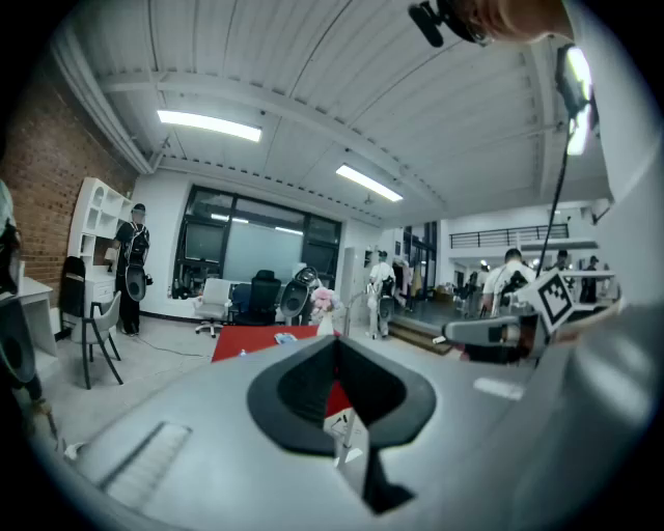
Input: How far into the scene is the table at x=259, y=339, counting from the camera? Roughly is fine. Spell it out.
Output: Eighty-two centimetres.
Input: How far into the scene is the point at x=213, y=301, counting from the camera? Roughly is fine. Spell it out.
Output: Two hundred twenty-two centimetres.
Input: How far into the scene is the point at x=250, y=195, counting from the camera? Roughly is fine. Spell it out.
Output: Three hundred two centimetres.
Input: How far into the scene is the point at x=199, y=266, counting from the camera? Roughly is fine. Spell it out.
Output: Two hundred fifty-four centimetres.
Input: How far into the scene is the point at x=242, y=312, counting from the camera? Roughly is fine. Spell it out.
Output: Two hundred fifteen centimetres.
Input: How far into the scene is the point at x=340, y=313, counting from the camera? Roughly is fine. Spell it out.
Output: Three hundred fifty-four centimetres.
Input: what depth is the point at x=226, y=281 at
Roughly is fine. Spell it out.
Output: Two hundred forty-six centimetres.
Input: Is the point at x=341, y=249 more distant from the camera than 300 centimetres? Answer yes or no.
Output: Yes.
